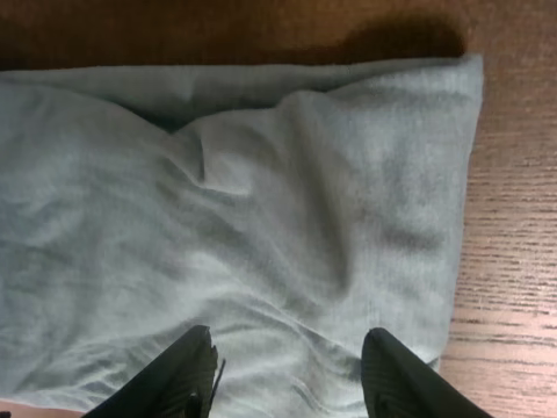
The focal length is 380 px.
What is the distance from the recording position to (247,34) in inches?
4.98

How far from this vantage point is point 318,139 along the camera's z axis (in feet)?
0.36

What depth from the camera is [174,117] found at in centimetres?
13.5

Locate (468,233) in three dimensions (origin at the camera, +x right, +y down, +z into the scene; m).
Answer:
(0.069, 0.009, 0.135)

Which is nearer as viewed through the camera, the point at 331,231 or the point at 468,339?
the point at 331,231

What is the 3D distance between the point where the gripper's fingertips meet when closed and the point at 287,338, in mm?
51

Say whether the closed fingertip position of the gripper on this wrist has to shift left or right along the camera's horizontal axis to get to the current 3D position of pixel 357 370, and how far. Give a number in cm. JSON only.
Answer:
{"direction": "right", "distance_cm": 2.5}

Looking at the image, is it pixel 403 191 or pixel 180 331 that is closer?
pixel 403 191

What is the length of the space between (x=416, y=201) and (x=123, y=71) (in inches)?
4.32

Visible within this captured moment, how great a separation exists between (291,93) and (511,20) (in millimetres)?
66

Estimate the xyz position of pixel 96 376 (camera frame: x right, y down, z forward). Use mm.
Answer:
(-94, 87, 197)

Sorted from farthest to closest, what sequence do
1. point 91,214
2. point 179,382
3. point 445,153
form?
point 91,214 > point 445,153 > point 179,382

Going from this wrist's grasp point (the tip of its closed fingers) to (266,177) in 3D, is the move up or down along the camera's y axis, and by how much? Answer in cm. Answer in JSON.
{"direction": "up", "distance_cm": 4.4}

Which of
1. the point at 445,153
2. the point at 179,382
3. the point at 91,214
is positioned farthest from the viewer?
the point at 91,214

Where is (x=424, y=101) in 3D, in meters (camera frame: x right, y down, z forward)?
(0.040, -0.029, 0.101)

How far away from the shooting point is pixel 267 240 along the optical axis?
4.90 inches

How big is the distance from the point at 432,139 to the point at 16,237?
6.74 inches

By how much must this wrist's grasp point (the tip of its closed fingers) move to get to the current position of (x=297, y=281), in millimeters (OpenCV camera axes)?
(4, -11, 28)

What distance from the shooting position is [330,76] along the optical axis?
11.5 cm

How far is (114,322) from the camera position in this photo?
6.66 inches

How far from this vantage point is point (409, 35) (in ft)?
0.37

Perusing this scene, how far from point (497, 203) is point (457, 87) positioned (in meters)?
0.05

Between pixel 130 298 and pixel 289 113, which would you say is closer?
pixel 289 113

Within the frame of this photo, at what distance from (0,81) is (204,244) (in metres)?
0.10

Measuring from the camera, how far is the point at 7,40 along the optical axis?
0.15m

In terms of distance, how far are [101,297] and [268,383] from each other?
80mm

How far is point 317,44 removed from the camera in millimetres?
122
